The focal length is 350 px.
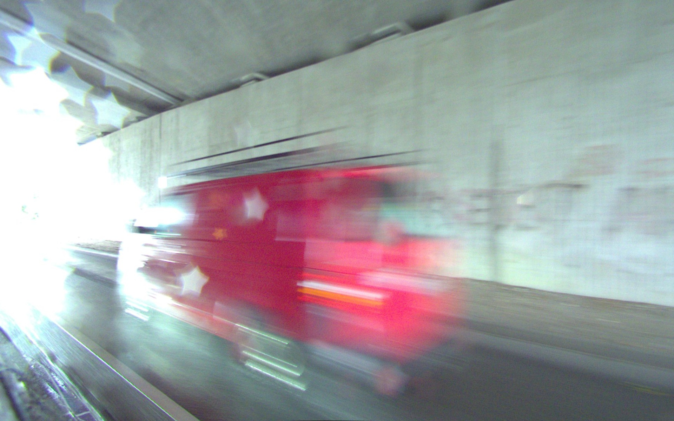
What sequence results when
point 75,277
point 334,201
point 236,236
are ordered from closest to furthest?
1. point 334,201
2. point 236,236
3. point 75,277

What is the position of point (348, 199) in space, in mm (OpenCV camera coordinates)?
(122, -69, 2543)

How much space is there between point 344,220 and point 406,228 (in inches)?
19.6

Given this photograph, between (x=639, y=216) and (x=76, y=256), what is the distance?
16515 millimetres

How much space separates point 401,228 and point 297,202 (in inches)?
40.0

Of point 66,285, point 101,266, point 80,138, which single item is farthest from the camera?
point 80,138

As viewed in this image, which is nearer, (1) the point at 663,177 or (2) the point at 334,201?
(2) the point at 334,201

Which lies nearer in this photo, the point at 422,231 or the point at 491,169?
the point at 422,231

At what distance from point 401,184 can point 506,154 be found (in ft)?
16.4

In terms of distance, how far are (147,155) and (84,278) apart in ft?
32.7

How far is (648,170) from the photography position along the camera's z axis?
5.15 m

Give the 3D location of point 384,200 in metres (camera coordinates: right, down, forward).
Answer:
(0.35, -0.06, 2.35)

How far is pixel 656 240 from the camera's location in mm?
5079

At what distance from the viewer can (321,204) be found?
2.69m

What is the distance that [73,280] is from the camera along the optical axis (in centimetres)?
818

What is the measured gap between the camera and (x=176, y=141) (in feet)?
49.6

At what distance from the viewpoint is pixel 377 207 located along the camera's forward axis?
2.36 metres

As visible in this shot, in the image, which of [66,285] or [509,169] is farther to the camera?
[66,285]

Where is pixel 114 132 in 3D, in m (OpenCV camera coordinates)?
(-13.73, -4.69, 22.10)

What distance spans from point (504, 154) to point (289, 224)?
16.8 feet

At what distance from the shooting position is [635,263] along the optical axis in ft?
17.1

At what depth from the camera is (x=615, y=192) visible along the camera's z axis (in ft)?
17.5

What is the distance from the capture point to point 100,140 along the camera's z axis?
2190 centimetres
